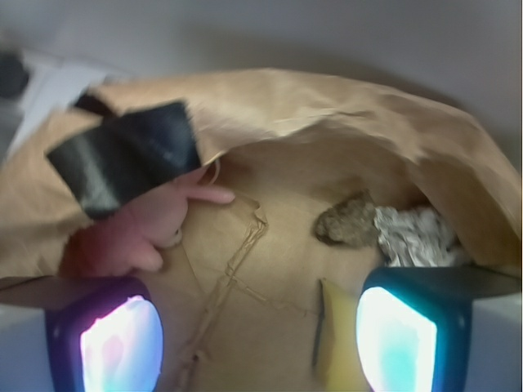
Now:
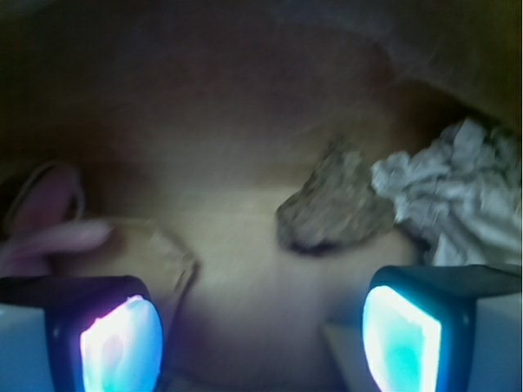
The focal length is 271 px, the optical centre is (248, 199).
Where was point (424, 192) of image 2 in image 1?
[398, 233]
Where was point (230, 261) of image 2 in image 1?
[283, 232]
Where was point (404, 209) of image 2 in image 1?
[384, 237]
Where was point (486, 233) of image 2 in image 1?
[416, 263]
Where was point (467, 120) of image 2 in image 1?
[429, 208]
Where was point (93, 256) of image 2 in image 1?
[208, 203]
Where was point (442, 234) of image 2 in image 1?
[397, 257]
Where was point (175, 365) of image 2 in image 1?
[237, 276]
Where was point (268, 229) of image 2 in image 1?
[308, 222]
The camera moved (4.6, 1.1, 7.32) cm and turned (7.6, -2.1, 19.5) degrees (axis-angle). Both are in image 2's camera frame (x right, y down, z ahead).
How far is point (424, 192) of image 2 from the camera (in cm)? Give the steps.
Same point in image 1: (398, 233)
Lens distortion: too large to triangulate
Depth: about 8.6 cm
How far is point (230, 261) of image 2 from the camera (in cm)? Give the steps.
Same point in image 1: (283, 232)
Lens distortion: small
Without the rotation = (283, 232) rotated by (-7.6, 2.1, -19.5) degrees = (309, 253)
Shift in x = 309 - 230 = 79 px
Pixels from centre = 309 - 248 = 61 px
Depth = (focal length * move right - pixels from centre * move ahead) / shift = (271 * 4.6 - 61 * 7.32) / 79 = (1246.6 - 446.52) / 79 = 800.08 / 79 = 10.1 cm
